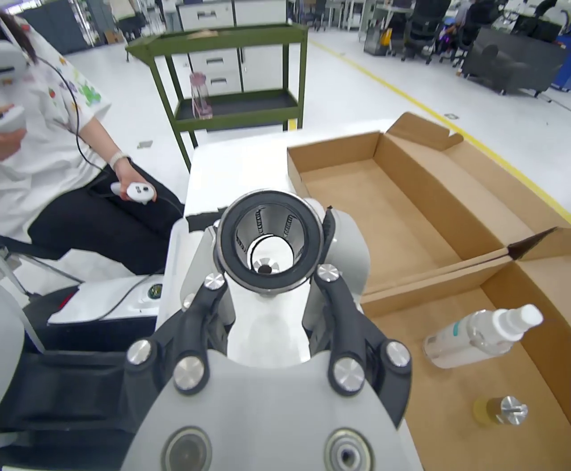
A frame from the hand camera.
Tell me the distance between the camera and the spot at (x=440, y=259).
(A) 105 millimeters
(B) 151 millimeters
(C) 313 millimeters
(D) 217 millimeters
C

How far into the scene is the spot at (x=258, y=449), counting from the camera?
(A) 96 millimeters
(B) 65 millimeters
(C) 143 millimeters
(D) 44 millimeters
D

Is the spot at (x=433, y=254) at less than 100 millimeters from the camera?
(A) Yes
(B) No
B

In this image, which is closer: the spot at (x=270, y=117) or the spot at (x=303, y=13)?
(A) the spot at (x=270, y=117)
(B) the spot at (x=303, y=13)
A

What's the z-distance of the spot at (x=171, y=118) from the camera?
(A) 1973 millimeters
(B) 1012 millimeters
B

